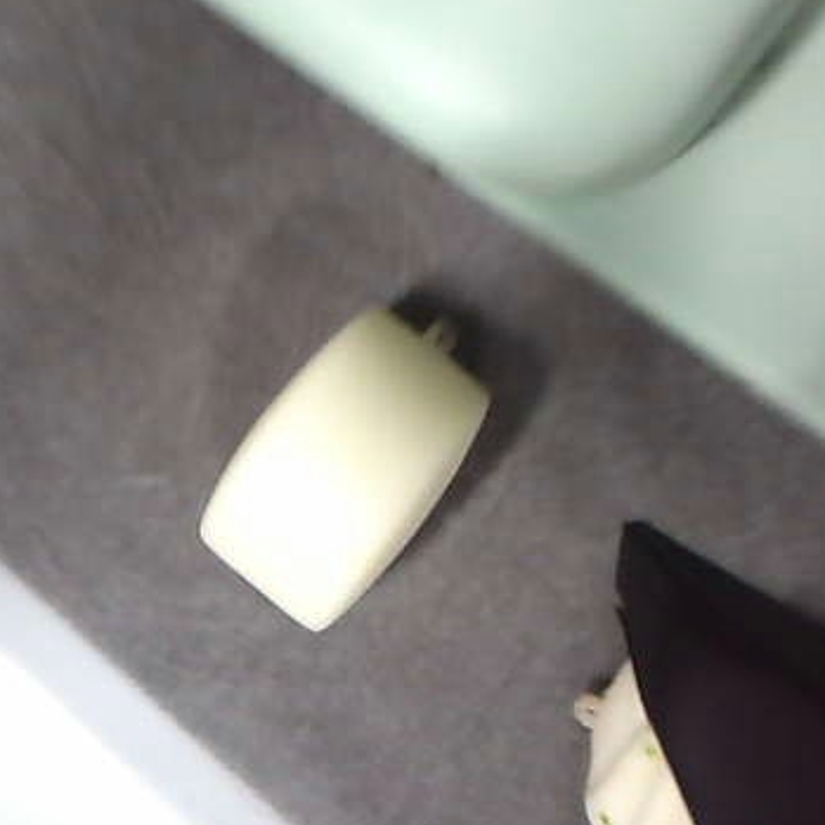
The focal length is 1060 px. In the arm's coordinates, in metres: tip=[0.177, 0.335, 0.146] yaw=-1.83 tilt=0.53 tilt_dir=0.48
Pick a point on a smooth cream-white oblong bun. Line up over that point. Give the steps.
Smooth cream-white oblong bun: at (346, 464)
Spot straight below the gripper: (434, 471)
Gap right in the image ≈ -0.016 m
Gap up in the image ≈ 0.001 m
Image right, in the arm's axes = (cos(yaw), sin(yaw)) = (cos(-1.83), sin(-1.83)) = (-0.256, -0.967)
Image up, in the arm's axes = (-sin(yaw), cos(yaw)) = (0.967, -0.256)
Move = gap right * image right + gap up * image up = -0.016 * (-0.256, -0.967) + 0.001 * (0.967, -0.256) = (0.005, 0.015) m
New position = tip + move = (0.177, 0.335) + (0.005, 0.015) = (0.182, 0.350) m
Length of the move = sqrt(0.005^2 + 0.015^2) = 0.016 m
Already lined up (within 0.02 m)? 0.016 < 0.02, so yes
